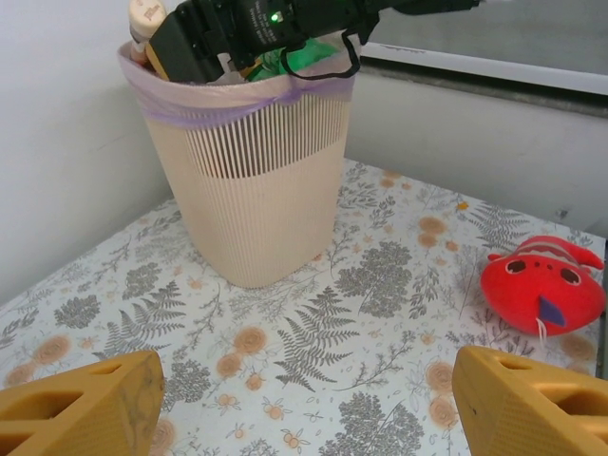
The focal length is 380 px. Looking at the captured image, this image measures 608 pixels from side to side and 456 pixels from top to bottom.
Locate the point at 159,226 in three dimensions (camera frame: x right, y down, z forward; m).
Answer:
(-0.247, -0.003, 0.655)

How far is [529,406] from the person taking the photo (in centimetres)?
6.4

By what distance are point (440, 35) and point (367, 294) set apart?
50.8 centimetres

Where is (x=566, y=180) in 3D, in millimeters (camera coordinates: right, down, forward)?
(522, -94, 724)

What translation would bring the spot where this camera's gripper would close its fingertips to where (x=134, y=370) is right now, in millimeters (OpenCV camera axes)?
(-38, -4, -13)

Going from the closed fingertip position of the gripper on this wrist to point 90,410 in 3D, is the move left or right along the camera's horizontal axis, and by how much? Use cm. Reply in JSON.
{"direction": "left", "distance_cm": 3.9}

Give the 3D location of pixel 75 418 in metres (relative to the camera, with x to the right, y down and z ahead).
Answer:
(-0.037, 0.032, 0.062)

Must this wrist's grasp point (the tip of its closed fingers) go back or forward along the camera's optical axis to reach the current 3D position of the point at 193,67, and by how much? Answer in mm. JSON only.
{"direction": "forward", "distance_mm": 227}

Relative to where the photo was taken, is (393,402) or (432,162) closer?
(393,402)

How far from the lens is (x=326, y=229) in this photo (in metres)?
0.555

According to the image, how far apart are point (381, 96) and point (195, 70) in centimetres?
60.9

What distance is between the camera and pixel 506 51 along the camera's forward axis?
645 mm

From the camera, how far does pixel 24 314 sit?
51.5 centimetres

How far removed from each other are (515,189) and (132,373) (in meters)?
0.873

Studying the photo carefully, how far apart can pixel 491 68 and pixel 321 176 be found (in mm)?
439

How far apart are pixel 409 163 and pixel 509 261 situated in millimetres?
474

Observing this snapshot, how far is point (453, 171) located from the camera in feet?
2.776

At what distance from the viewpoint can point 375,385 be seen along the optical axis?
0.430 m

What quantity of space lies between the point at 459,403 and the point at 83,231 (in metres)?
0.691

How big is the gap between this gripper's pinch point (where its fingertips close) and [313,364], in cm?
38.1

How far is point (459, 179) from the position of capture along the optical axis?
2.785 ft

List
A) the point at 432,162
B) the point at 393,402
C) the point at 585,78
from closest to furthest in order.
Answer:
the point at 393,402 < the point at 585,78 < the point at 432,162

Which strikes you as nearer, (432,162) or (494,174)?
(494,174)

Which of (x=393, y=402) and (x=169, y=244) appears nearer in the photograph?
(x=393, y=402)

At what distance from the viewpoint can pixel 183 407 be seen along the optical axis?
414 millimetres

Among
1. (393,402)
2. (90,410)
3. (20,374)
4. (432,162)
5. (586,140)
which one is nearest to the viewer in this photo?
(90,410)

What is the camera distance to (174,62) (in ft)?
1.077
